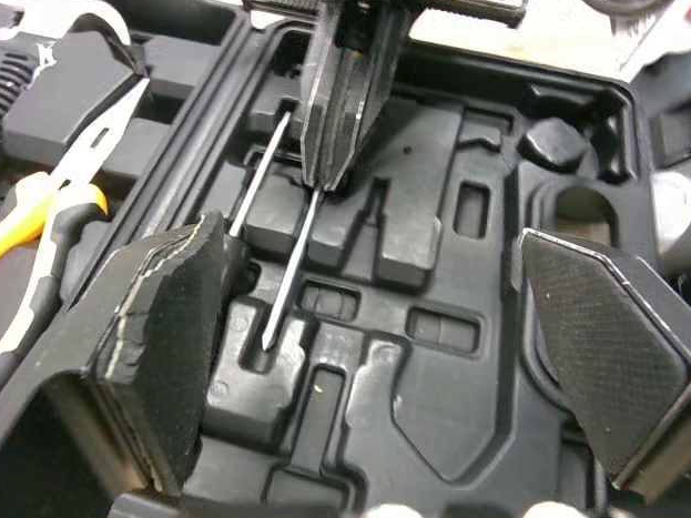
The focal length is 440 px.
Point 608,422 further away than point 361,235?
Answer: No.
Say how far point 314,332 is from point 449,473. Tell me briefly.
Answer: Around 6.0 cm, point to point.
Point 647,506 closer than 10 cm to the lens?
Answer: Yes.
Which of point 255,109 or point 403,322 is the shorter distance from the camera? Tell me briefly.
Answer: Going with point 403,322.
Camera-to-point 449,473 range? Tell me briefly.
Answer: Estimated at 12.7 cm.
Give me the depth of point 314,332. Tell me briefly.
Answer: About 14.9 cm from the camera.
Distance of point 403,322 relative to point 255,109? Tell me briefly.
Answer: Roughly 11.2 cm in a straight line.
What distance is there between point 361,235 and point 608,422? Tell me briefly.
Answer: The distance is about 11.1 cm.
